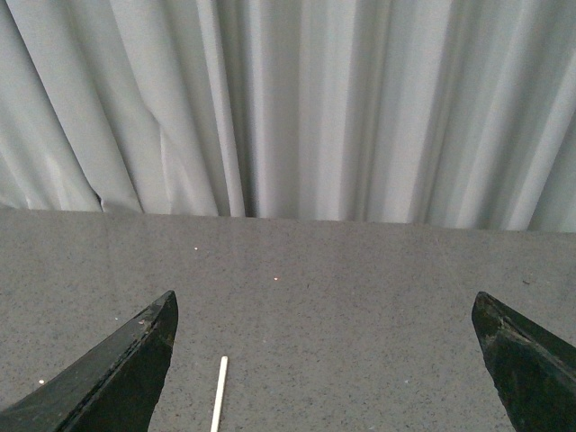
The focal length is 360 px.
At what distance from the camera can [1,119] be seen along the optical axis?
634mm

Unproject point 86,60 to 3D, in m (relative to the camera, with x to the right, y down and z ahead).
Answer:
(-0.327, -0.259, 0.575)

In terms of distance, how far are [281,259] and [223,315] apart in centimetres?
14.5

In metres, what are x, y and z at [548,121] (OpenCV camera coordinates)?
(0.416, -0.159, 0.567)

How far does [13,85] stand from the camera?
583mm

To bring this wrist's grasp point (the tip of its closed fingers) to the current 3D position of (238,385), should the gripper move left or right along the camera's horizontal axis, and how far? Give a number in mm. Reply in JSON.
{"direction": "left", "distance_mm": 62}

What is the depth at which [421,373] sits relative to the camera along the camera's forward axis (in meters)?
0.403

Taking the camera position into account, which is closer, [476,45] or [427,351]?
[427,351]

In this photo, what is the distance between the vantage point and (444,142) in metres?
0.640

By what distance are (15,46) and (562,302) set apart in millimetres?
892

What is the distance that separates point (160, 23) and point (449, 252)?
0.580 m

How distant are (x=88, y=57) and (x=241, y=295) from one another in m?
0.456

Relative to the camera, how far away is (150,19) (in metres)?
0.514

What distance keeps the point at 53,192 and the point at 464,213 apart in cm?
82.4

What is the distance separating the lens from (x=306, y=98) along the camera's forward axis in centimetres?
60.7

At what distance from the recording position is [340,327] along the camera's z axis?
46.2cm

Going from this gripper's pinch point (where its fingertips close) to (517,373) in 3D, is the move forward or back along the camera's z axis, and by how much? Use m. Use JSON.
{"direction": "back", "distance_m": 0.019}

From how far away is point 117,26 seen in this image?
0.542 meters

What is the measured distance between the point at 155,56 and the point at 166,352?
556mm

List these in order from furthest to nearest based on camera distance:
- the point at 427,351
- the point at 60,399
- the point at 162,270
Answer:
the point at 162,270, the point at 427,351, the point at 60,399

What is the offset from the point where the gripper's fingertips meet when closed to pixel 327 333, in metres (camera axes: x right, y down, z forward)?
(0.041, 0.121, 0.353)

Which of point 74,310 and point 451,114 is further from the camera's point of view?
point 451,114

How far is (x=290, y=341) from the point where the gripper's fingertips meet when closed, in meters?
0.366

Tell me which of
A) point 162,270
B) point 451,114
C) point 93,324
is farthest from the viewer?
point 451,114

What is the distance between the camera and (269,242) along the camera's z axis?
2.065 ft

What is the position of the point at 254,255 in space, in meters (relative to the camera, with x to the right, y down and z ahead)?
(-0.057, 0.058, 0.597)
